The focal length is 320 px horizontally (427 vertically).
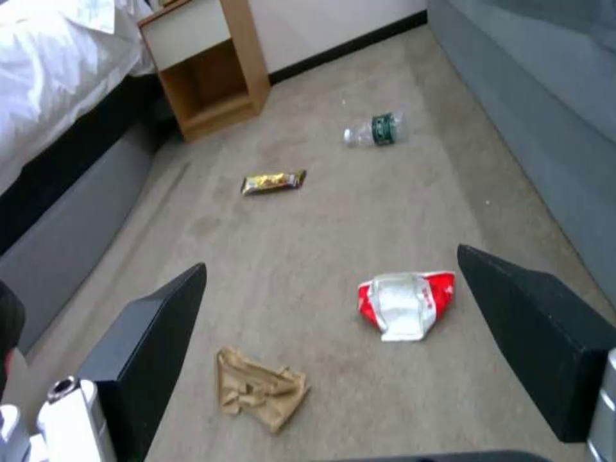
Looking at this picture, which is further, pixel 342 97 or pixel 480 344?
pixel 342 97

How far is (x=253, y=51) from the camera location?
1.510 meters

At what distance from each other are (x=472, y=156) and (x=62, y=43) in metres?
1.238

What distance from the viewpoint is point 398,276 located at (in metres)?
0.494

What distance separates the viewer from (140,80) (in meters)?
1.430

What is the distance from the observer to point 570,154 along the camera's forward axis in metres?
0.443

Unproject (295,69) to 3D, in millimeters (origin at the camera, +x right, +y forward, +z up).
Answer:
(-67, 1658, 620)

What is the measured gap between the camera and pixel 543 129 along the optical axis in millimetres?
512

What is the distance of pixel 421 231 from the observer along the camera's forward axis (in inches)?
24.92

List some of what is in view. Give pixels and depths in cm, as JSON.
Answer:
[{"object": "paper", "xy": [257, 388], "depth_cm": 47.9}, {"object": "packet", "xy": [405, 304], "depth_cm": 49.8}]

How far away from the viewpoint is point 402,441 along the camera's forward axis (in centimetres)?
40.5

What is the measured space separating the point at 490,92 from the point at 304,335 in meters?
0.602

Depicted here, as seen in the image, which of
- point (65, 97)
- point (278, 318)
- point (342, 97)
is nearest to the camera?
point (278, 318)

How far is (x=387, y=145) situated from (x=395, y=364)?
54.6 centimetres

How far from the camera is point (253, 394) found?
500 mm

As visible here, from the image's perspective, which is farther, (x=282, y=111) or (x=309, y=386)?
(x=282, y=111)

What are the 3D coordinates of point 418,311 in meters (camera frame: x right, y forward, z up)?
(0.170, 0.490, -0.097)

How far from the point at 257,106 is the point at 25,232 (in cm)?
91.1
